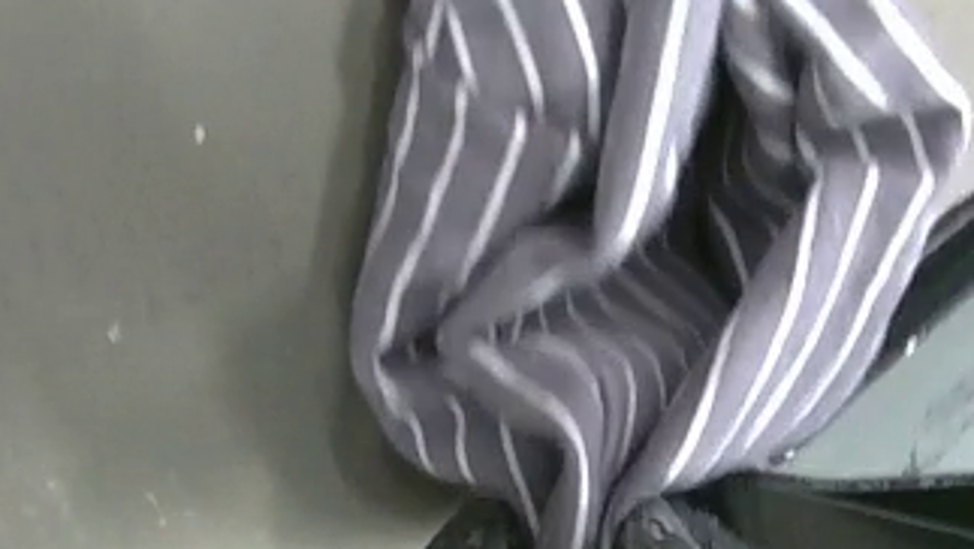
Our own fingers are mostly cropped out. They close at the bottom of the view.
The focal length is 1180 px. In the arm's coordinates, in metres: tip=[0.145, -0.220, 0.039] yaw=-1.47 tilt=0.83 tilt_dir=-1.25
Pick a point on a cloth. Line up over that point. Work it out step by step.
Cloth: pixel (683, 128)
Going straight down, the gripper lands at: (393, 404)
Error right in the image ≈ 0.023 m
Error up in the image ≈ 0.046 m
Image right, in the arm's axes = (cos(yaw), sin(yaw)) = (cos(-1.47), sin(-1.47)) = (0.101, -0.995)
Image up, in the arm's axes = (-sin(yaw), cos(yaw)) = (0.995, 0.101)
Move = error right × image right + error up × image up = 0.023 × (0.101, -0.995) + 0.046 × (0.995, 0.101) = (0.048, -0.018) m
Target = tip + move = (0.145, -0.220) + (0.048, -0.018) = (0.193, -0.238) m
Distance to move = √(0.048² + (-0.018)²) = 0.051 m
Already lined up (within 0.02 m)? 0.051 ≥ 0.02, so no
